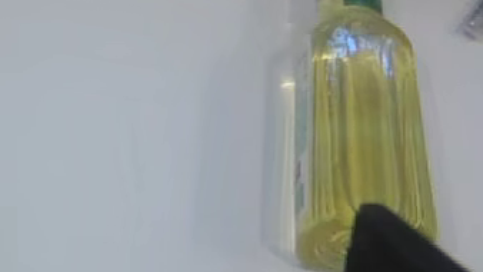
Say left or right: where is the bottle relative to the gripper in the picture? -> right
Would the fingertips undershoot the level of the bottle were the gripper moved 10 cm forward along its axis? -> yes
